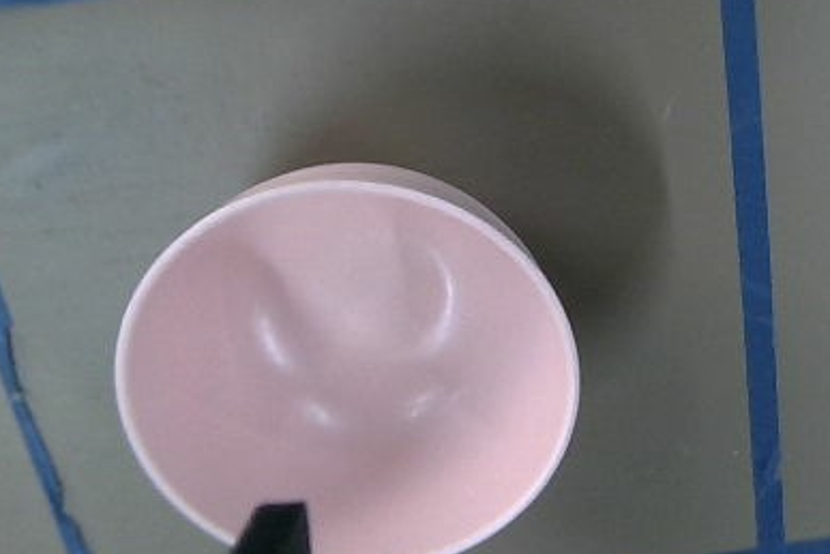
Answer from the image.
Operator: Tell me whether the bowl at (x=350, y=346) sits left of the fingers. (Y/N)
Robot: Y
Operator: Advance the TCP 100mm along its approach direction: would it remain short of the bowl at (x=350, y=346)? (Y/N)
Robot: Y
